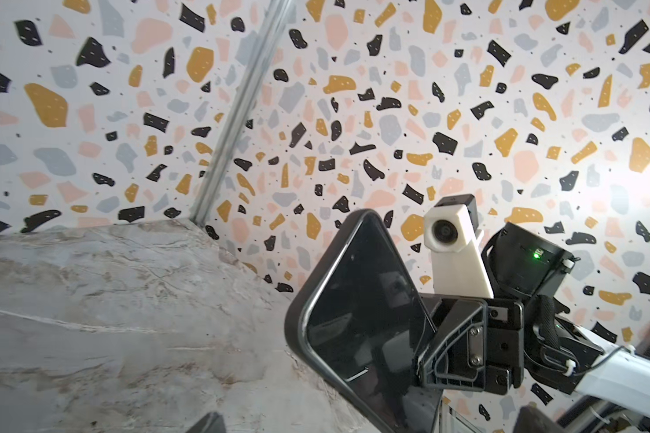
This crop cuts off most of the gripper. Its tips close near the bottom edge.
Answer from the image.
For the jaws to reach the phone seen at 363,320, they need to travel 0.001 metres to the left, 0.001 metres up and 0.053 metres forward.
